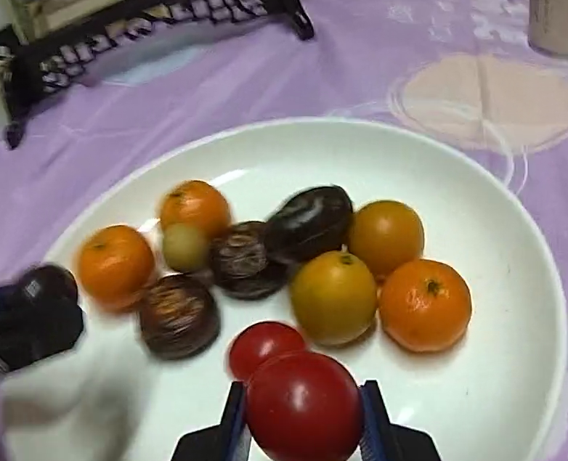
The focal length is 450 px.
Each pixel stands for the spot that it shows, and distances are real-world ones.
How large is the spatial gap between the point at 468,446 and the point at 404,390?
0.119 feet

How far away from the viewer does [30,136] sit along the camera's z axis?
1.565 ft

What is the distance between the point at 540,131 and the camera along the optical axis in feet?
0.872

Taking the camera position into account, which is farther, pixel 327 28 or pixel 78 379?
pixel 327 28

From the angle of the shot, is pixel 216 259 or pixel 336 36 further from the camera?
pixel 336 36

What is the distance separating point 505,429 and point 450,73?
0.306 metres

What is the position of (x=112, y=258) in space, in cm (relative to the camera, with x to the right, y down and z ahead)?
(-8.5, 1.2, 20.9)

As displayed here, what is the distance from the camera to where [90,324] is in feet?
0.725

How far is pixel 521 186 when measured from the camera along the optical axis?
23.5 centimetres

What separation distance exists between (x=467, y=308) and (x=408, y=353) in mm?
32

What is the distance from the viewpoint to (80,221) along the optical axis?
245 mm

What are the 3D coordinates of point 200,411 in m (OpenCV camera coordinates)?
(-0.037, 0.076, 0.176)

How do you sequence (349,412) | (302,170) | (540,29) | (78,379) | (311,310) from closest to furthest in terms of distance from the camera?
(349,412) → (311,310) → (78,379) → (302,170) → (540,29)

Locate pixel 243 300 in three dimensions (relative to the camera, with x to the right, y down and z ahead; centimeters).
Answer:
(-2.0, 3.3, 21.4)

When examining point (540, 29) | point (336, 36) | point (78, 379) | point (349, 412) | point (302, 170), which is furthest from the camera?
point (336, 36)

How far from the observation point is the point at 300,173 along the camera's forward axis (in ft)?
0.862

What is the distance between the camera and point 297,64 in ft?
1.370

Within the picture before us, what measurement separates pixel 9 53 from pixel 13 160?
149 millimetres

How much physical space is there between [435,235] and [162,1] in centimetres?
43.8

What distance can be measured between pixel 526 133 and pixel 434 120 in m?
0.066

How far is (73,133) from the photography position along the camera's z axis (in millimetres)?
419

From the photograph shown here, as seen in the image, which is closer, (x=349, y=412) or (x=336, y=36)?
(x=349, y=412)

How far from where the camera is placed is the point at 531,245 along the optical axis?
0.168 meters
